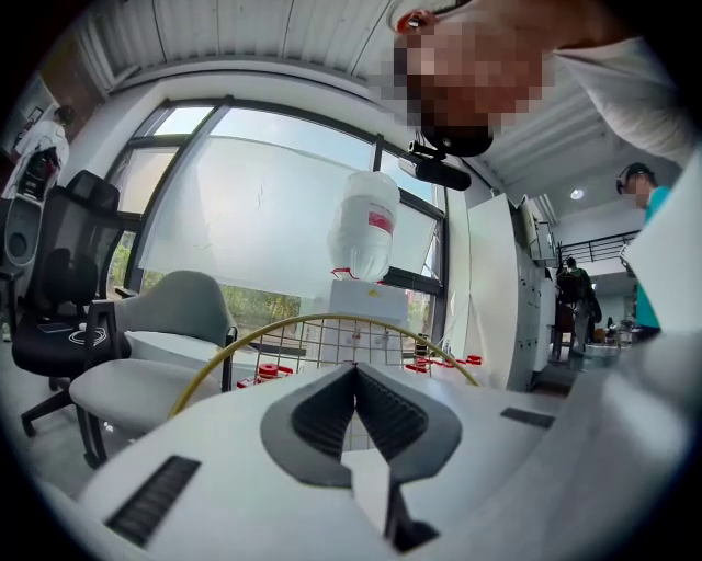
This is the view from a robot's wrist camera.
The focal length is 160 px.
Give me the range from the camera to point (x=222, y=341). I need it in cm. 50.5cm
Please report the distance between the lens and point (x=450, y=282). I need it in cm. 145.3cm
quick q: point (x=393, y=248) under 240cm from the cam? Yes
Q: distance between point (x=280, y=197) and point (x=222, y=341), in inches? 40.1in
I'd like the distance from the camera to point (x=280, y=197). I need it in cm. 107.5cm
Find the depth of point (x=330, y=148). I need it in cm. 125.6cm
